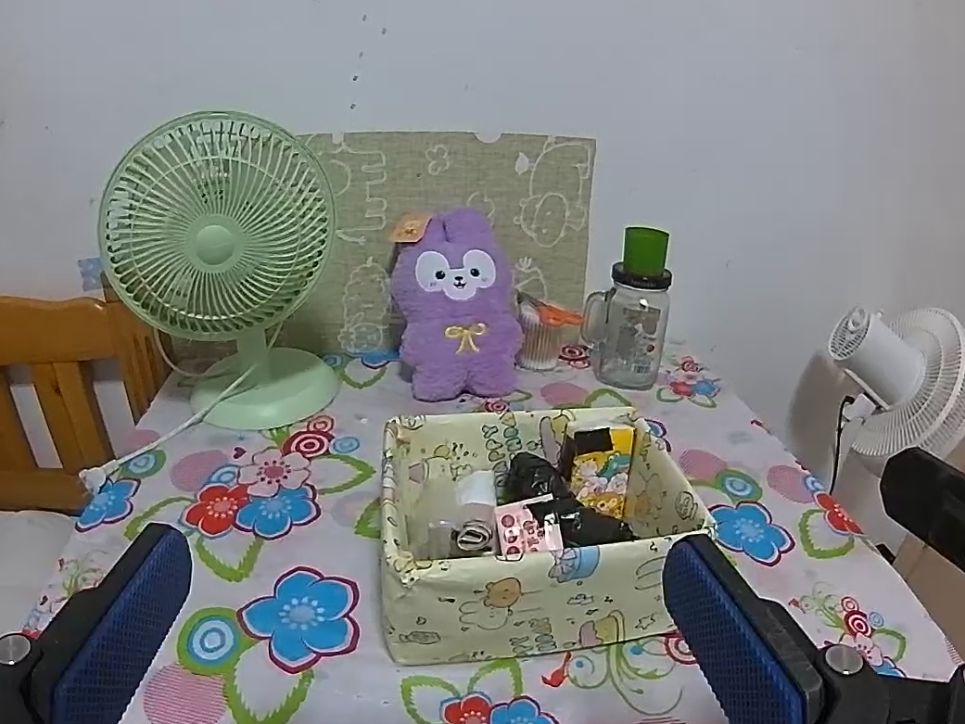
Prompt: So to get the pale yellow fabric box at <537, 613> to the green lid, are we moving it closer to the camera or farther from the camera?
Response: farther

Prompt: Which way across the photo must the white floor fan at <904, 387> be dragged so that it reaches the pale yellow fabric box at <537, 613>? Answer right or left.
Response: left

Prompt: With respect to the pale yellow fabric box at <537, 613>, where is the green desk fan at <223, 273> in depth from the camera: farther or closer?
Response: farther

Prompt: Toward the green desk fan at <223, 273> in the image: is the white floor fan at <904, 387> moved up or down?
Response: up

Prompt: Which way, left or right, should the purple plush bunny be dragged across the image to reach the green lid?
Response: right

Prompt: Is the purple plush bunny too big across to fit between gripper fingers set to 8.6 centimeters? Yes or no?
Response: Yes

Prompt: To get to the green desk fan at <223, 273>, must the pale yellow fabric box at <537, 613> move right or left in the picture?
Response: left

